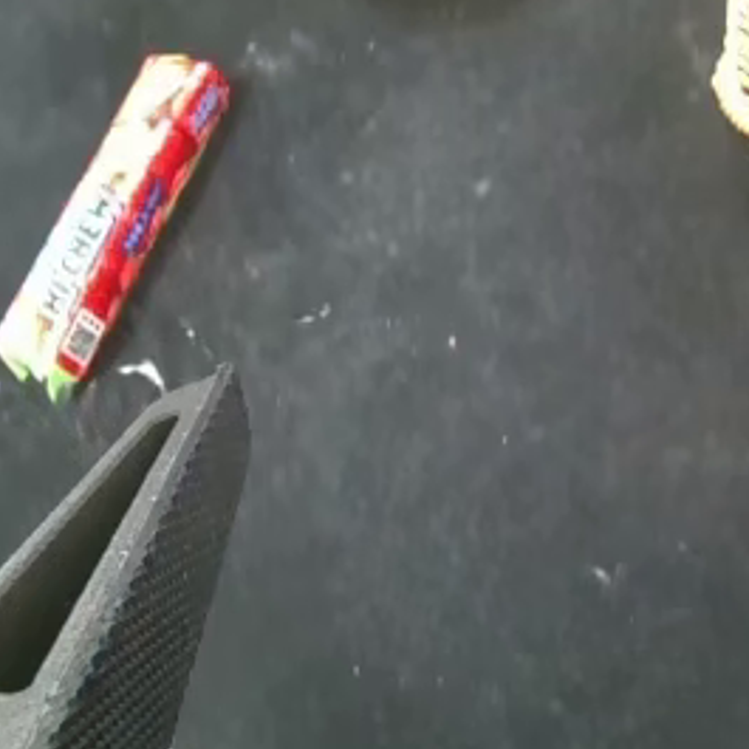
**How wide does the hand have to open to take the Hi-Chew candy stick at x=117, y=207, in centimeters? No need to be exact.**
I'd estimate 3 cm.

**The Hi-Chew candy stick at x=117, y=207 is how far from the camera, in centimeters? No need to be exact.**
32 cm from the camera.

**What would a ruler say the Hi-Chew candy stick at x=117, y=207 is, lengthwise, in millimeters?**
I'd guess 131 mm.

